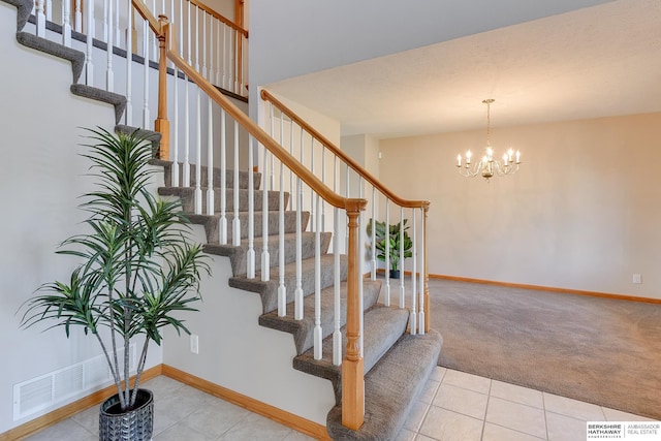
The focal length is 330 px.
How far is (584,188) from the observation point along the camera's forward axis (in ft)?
14.5

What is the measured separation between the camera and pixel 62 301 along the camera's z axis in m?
1.45

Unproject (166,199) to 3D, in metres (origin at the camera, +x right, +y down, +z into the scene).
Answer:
(-1.13, -0.14, 2.26)

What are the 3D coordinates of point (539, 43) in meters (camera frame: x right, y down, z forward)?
(1.49, -1.26, 2.32)

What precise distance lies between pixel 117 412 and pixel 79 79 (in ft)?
6.41

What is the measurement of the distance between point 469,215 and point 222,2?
4947 millimetres

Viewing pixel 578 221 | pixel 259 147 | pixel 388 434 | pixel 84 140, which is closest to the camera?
pixel 388 434

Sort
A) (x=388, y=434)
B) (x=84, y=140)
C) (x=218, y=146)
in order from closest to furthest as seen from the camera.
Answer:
1. (x=388, y=434)
2. (x=84, y=140)
3. (x=218, y=146)

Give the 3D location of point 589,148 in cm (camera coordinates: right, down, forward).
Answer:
(347, -97, 438)

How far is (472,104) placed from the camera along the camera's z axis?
3.72 meters

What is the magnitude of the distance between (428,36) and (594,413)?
267cm

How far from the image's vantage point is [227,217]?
7.18 feet

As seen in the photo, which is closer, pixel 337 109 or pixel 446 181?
pixel 337 109

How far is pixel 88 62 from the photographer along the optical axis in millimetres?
2025

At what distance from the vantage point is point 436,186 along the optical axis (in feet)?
17.6

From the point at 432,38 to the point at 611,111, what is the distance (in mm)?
3132

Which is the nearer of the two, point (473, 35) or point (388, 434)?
point (388, 434)

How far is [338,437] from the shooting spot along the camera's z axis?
5.04ft

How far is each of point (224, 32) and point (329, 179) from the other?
2225 millimetres

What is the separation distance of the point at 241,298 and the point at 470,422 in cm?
150

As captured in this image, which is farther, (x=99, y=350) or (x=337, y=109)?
(x=337, y=109)

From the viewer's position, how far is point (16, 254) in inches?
67.6

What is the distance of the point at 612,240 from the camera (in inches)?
169
